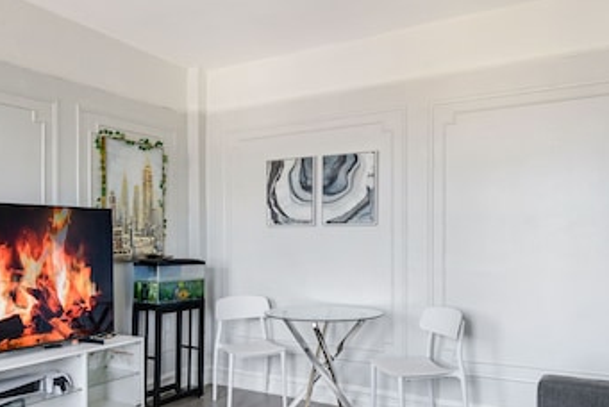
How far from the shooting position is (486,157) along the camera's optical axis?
370 cm

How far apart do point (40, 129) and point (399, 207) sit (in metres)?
2.42

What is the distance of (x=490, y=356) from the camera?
359 centimetres

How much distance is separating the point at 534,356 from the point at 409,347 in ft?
2.60

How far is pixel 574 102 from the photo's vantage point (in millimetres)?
3487

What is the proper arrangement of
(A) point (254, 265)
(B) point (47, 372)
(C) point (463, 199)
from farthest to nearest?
(A) point (254, 265) > (C) point (463, 199) > (B) point (47, 372)

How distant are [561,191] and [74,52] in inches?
128

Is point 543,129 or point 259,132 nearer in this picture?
point 543,129

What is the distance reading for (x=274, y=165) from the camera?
14.6 feet

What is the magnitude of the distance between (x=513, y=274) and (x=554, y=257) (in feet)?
0.84

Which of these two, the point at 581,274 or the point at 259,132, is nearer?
the point at 581,274

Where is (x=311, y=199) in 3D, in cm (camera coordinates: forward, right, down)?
(427, 5, -2)

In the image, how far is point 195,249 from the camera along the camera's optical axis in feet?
15.3

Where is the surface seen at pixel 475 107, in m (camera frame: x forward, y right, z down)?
(3.75, 1.11, -0.61)

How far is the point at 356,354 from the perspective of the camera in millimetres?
4015

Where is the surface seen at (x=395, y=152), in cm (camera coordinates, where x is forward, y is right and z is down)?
(399, 63, -35)

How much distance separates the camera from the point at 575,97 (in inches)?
137

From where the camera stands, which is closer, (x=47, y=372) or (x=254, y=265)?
(x=47, y=372)

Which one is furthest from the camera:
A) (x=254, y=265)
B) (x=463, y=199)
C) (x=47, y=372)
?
(x=254, y=265)

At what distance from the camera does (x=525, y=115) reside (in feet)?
11.9

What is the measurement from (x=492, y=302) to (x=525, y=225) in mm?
533

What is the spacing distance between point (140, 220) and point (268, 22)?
171 centimetres

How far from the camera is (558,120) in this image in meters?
3.53
